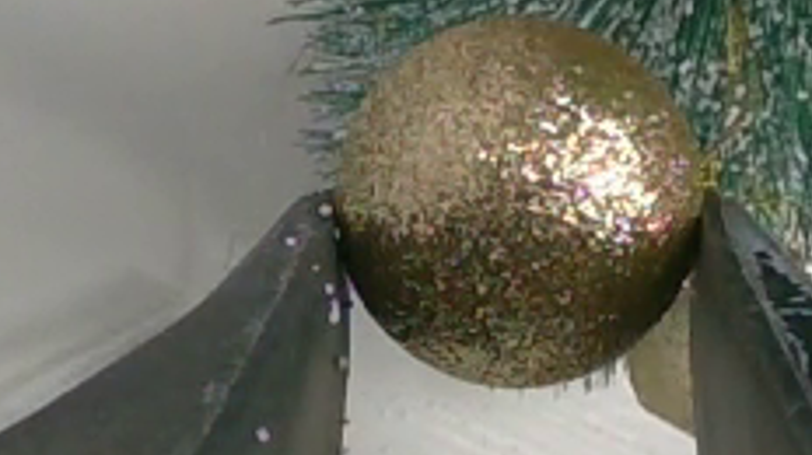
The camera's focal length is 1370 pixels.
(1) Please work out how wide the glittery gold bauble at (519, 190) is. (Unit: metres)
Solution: 0.037
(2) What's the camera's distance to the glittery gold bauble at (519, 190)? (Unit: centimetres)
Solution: 12.7
